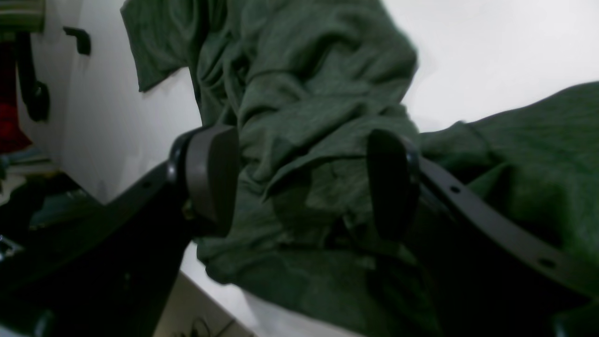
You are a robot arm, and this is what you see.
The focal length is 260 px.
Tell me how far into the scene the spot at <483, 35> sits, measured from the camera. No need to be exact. Maybe 13 cm.
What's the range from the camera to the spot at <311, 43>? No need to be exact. The depth is 17 cm.
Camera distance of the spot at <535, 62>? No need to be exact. Somewhere near 12 cm.
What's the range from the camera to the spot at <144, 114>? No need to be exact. Its depth is about 34 cm.
